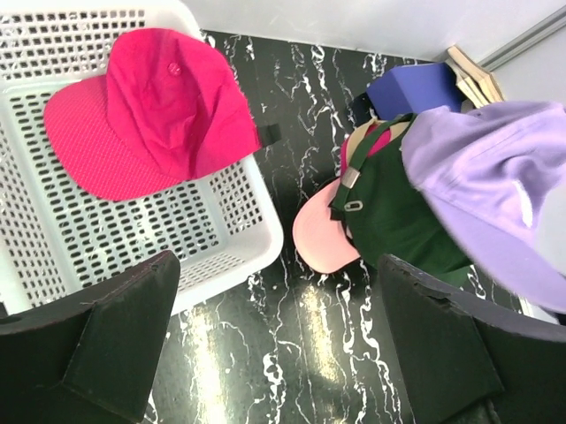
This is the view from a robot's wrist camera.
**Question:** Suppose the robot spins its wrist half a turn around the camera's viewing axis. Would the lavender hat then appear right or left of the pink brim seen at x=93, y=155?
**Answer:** Left

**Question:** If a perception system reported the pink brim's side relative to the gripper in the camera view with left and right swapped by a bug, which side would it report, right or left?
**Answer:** Right

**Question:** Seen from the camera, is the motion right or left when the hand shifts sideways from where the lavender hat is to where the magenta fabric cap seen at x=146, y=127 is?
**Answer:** Left

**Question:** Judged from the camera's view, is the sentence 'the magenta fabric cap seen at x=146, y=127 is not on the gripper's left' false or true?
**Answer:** False

